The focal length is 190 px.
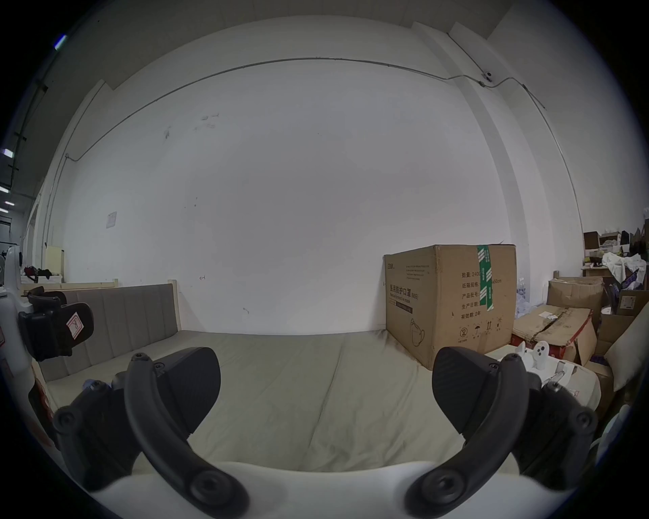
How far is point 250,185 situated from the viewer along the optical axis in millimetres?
1230

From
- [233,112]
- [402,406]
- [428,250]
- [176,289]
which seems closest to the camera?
[402,406]

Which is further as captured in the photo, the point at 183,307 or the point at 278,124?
the point at 278,124

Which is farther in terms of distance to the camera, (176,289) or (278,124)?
(278,124)

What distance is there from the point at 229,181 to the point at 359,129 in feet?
3.541

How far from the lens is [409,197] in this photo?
4.122ft

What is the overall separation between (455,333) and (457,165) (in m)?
1.456

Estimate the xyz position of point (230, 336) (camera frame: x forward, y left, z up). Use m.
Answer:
(1.092, 0.612, -0.501)

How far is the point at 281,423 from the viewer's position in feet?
1.262

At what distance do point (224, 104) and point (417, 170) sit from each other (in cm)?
185.2

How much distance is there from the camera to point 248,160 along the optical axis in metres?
1.239

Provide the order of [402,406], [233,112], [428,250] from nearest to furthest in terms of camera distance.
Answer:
[402,406] < [428,250] < [233,112]

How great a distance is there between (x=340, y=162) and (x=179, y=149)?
146.2 centimetres

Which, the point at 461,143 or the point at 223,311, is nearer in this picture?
the point at 223,311

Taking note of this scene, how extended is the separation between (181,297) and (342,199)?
1.380 metres

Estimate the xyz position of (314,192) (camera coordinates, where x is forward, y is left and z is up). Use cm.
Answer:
(124.0, 6.6, 45.4)

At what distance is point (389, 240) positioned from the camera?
123.9 cm

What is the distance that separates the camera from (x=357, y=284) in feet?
3.999

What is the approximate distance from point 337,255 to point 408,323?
60.5 centimetres

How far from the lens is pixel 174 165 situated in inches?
47.96

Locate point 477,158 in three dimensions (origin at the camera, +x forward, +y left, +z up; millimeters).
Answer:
(1285, -1476, 971)

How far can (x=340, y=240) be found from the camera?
1.229m

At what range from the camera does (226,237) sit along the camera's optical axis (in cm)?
120.4
